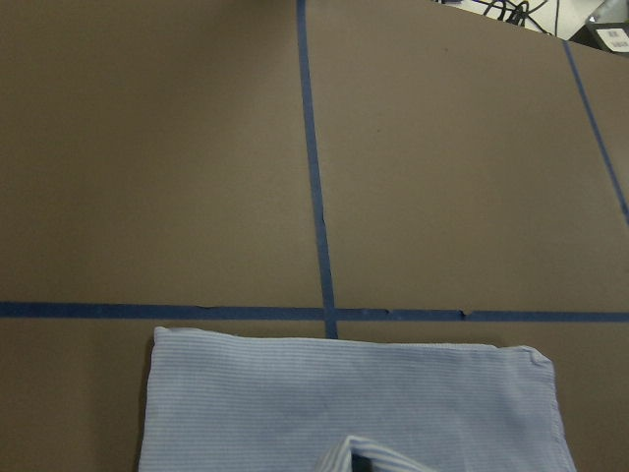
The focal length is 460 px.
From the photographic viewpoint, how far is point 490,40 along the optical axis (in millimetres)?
586

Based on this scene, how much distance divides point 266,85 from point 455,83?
23.3 centimetres

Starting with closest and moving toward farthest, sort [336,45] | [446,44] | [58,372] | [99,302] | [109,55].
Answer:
[58,372] < [99,302] < [109,55] < [336,45] < [446,44]

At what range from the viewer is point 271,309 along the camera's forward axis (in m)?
0.348

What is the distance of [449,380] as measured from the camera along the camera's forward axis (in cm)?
36.3

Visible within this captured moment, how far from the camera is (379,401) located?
13.26 inches

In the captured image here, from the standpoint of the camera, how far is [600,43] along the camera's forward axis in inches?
29.79

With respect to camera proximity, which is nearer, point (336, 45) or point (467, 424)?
point (467, 424)

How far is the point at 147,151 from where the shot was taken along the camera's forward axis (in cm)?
36.3

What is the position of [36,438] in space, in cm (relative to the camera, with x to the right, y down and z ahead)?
(-16.4, 11.8, 26.8)

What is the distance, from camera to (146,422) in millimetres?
287

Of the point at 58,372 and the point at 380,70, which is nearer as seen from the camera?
the point at 58,372

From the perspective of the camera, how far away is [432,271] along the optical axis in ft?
1.352

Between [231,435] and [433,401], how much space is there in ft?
0.509

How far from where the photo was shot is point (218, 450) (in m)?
0.293

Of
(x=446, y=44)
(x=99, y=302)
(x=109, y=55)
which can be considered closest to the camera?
(x=99, y=302)

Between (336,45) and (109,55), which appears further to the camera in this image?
(336,45)

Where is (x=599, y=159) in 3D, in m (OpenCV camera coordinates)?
(0.354, -0.098, 0.568)

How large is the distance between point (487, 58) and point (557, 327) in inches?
13.29

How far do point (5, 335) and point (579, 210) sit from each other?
1.810 feet

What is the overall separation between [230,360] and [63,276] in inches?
4.95

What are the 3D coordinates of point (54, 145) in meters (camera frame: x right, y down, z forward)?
(-0.194, -0.070, 0.340)

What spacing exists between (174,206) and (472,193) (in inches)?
11.59
